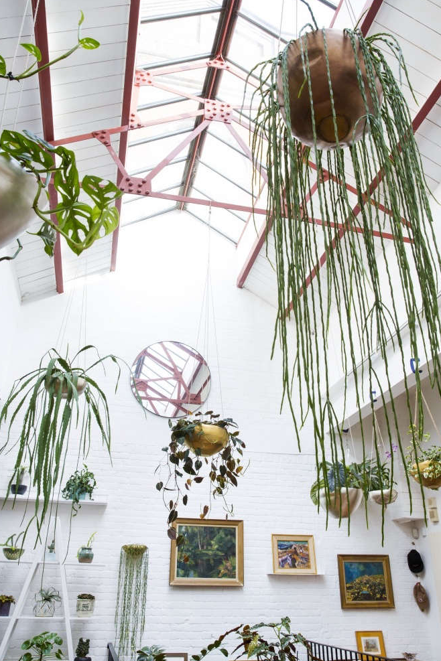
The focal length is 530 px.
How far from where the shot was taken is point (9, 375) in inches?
223

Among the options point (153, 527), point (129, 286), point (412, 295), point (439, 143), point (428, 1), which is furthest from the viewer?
point (129, 286)

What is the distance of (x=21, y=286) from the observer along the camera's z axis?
5822mm

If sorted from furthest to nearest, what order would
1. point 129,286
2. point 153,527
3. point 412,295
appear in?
1. point 129,286
2. point 153,527
3. point 412,295

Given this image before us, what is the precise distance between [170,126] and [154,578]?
471 centimetres

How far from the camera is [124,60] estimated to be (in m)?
3.92

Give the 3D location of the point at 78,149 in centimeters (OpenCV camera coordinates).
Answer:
(-123, -157, 460)

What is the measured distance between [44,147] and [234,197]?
5661 millimetres

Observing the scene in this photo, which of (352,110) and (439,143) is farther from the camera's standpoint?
(439,143)

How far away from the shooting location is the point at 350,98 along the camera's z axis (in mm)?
1003

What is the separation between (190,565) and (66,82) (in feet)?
14.7

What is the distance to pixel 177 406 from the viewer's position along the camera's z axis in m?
6.07

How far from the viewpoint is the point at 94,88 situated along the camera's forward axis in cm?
405

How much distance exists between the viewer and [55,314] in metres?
6.16

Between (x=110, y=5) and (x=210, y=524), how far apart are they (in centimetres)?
468

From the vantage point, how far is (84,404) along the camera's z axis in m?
5.52

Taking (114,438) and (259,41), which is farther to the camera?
(114,438)

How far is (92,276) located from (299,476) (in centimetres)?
344

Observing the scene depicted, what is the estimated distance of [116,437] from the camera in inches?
224

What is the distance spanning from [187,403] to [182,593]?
197 cm

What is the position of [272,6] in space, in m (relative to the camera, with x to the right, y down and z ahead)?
(0.44, -2.72, 4.44)

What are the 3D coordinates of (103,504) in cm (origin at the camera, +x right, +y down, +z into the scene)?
(-115, 172, 523)

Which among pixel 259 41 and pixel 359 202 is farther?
pixel 259 41
